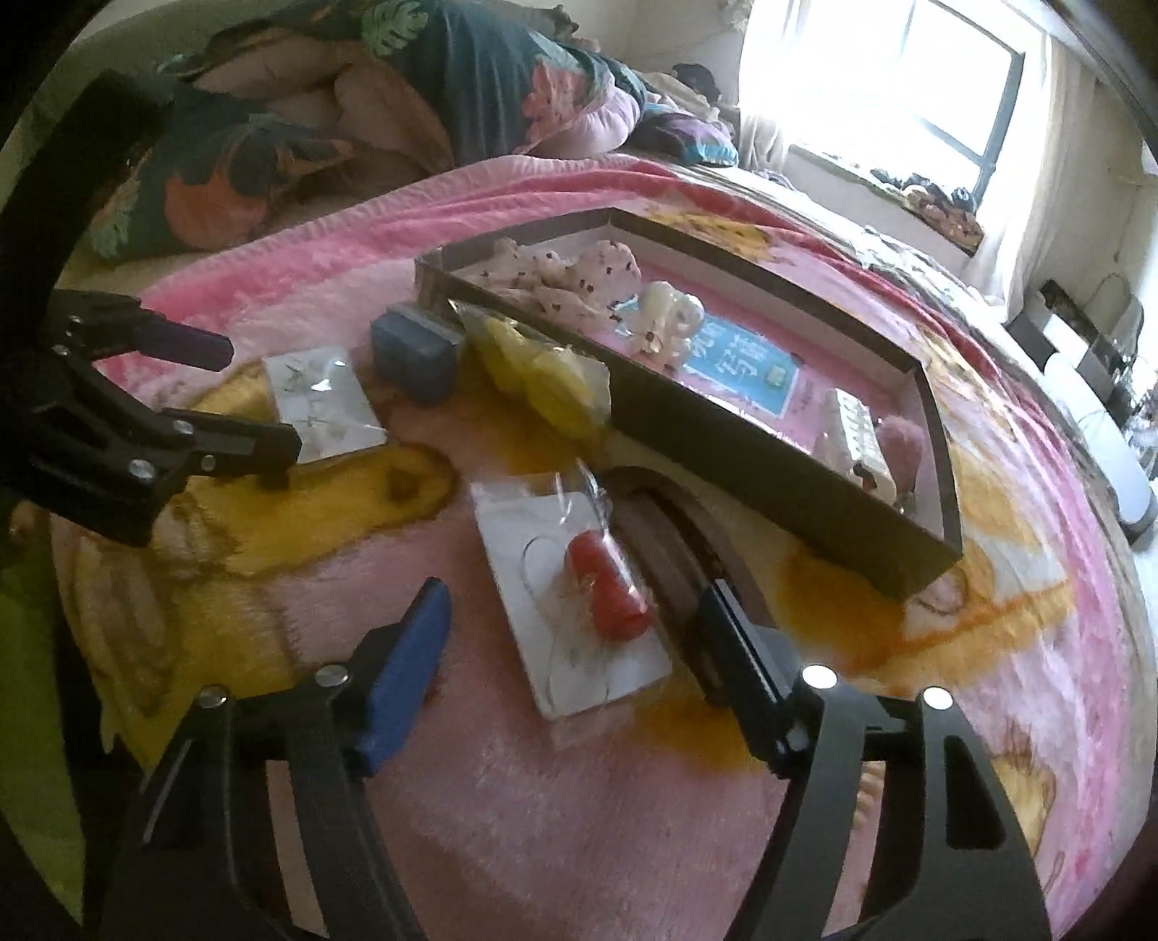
In standard image pixel coordinates, would the check x(the white earring card at 323,402) > x(the red earring card at 587,587) pass?
a. yes
b. no
b
If I drag the white earring card at 323,402 straight away from the red earring card at 587,587, which way does it move in the image, right or left?
a. right
b. left
b
